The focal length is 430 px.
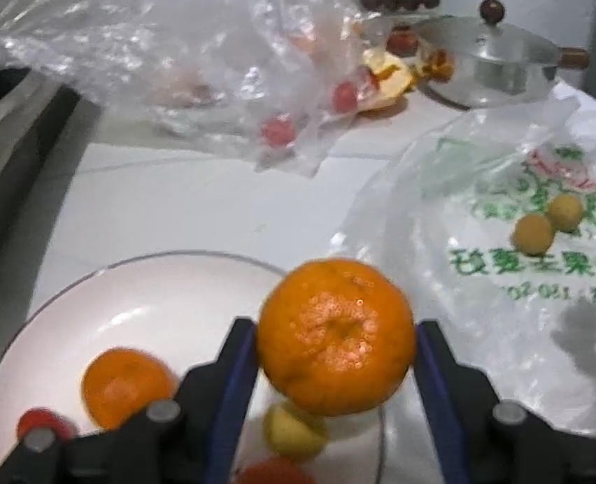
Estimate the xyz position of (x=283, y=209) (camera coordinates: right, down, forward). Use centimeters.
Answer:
(-1.0, -2.2, 28.9)

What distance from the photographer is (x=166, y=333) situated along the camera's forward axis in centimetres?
20.3

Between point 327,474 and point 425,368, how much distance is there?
2.93 inches

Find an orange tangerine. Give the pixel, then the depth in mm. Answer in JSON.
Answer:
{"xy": [336, 336], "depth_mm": 105}

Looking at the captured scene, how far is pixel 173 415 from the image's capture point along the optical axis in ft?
0.256

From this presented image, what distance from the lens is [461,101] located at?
38.7cm

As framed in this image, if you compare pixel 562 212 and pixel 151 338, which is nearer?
pixel 151 338

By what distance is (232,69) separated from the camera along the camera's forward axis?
0.304 m

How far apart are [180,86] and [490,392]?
0.319 m

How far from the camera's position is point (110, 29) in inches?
12.85

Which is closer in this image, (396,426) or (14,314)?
(396,426)

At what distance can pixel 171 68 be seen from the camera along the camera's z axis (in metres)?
0.316

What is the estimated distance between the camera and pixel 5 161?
8.59 inches

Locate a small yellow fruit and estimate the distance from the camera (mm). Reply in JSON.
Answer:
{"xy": [294, 429], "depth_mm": 148}

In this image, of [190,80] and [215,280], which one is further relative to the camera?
[190,80]

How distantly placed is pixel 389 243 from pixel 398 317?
0.097 m

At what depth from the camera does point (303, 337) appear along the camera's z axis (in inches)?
4.17

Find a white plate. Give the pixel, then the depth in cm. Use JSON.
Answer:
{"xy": [69, 304], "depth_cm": 19.5}

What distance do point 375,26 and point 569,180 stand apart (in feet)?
0.972

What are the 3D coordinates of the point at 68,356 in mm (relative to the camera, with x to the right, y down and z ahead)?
(-115, 58, 188)
